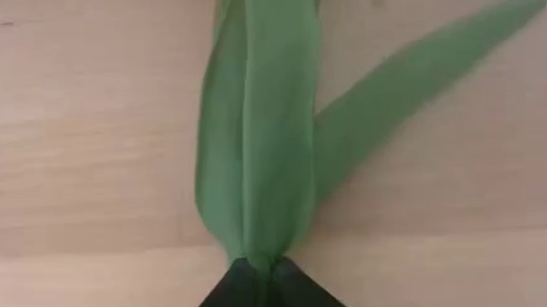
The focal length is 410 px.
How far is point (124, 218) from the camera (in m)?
0.135
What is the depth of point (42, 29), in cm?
14.1
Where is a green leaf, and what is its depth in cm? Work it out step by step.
Position in the image: (363, 117)
Endpoints: (395, 54), (432, 97)
Span in pixels = sqrt((432 - 395)^2 + (97 - 54)^2) = 57 px
True span: about 1.6 cm
Depth = focal length * true span / span in pixels = 410 * 1.6 / 57 = 11.5 cm
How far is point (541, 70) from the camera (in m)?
0.111
